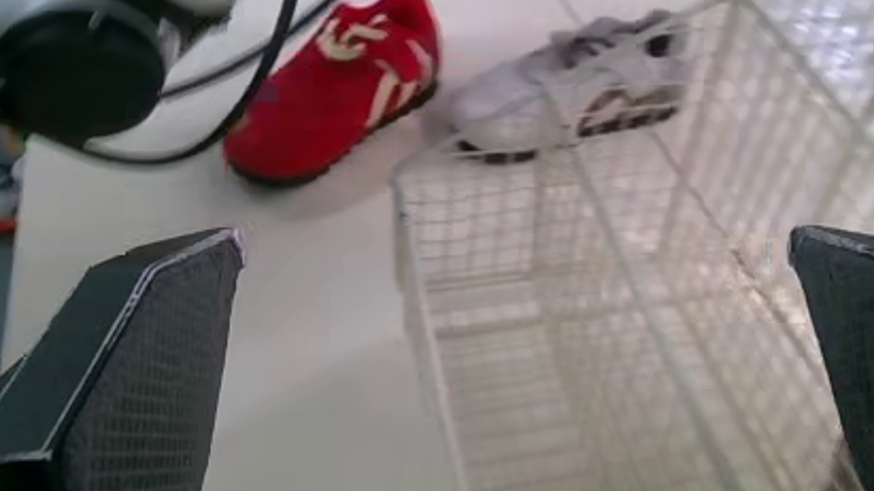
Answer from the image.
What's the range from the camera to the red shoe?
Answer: 489 mm.
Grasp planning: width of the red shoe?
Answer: 69 mm.
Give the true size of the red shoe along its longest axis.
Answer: 157 mm.
